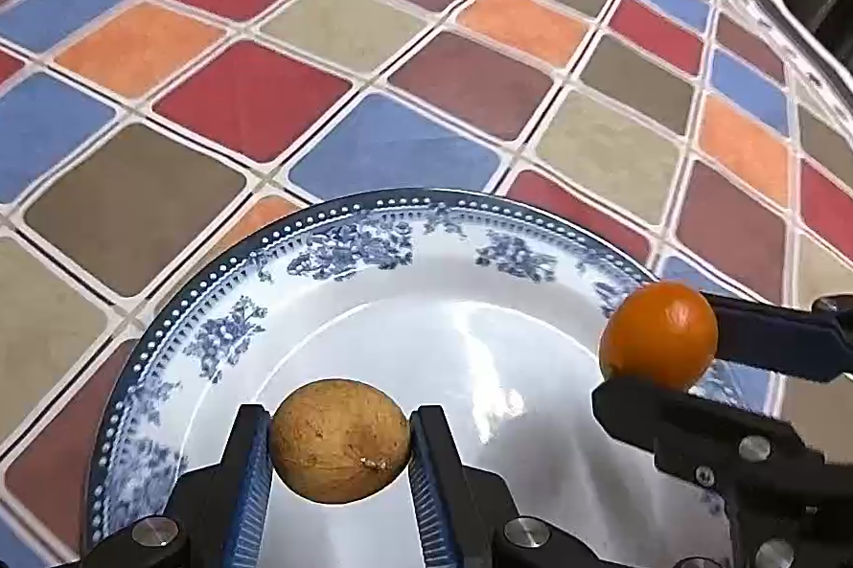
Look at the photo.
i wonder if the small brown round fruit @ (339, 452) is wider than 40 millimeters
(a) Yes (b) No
(b)
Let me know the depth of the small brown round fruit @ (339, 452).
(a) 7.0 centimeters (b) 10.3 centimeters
(b)
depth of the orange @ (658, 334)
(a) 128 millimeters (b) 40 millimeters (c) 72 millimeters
(a)
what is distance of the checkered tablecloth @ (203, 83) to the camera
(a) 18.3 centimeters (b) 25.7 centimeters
(b)
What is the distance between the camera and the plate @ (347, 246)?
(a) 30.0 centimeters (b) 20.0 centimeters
(b)
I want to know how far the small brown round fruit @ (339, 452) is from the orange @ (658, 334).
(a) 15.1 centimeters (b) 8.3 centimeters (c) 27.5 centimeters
(b)
